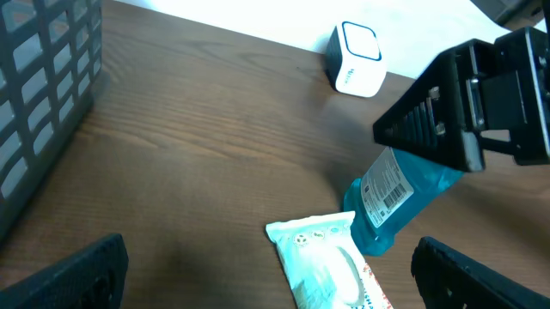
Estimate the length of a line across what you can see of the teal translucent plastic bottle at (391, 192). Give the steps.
Actual span ≈ 5.8 cm
Opposite edges: (368, 169), (415, 215)
Span in pixels = √((415 − 368)² + (215 − 169)²) = 66 px
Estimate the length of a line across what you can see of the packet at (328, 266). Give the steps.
Actual span ≈ 6.2 cm
Opposite edges: (288, 282), (360, 254)
Span in pixels = √((360 − 288)² + (282 − 254)²) = 77 px
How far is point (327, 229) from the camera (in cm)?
24.2
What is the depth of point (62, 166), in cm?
24.0
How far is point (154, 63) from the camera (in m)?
0.387
